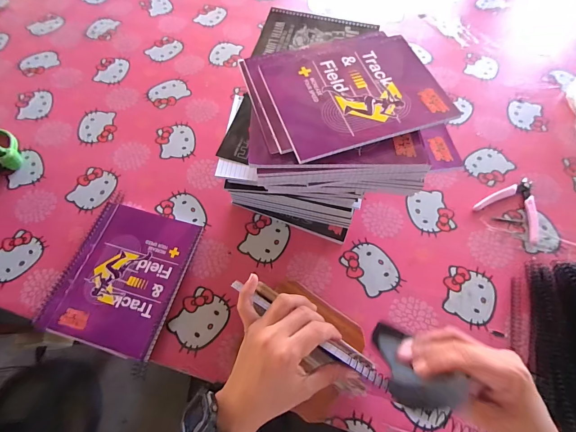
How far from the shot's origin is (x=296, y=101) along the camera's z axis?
353 millimetres

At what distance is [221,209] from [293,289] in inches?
7.27

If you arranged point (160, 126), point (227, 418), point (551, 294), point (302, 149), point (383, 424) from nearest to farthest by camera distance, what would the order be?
point (227, 418)
point (302, 149)
point (383, 424)
point (551, 294)
point (160, 126)

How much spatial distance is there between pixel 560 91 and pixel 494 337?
54.4 centimetres

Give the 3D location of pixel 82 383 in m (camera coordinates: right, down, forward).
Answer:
(-0.758, 0.615, 1.122)

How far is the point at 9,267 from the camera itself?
0.475 m

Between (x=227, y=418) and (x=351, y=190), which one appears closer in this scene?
(x=227, y=418)

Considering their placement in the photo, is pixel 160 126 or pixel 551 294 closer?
pixel 551 294

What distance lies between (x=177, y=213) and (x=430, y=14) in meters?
0.766

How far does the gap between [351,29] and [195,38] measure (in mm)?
386

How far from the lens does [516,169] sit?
54.3cm

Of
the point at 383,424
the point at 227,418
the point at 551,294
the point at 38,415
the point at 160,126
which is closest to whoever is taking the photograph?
the point at 227,418

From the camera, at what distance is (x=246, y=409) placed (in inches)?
10.66

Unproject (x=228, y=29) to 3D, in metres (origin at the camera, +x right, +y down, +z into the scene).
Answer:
(-0.143, -0.448, 0.731)

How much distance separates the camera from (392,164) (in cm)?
34.2

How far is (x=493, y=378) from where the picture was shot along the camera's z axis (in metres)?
0.234

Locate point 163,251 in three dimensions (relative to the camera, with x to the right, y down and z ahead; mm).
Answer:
(-189, 54, 464)

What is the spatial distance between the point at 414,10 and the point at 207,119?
588 millimetres

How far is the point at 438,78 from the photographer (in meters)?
0.648

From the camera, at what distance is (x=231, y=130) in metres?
0.436

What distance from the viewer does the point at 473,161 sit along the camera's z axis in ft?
1.816

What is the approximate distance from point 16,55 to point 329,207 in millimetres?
790

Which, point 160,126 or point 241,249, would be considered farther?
point 160,126
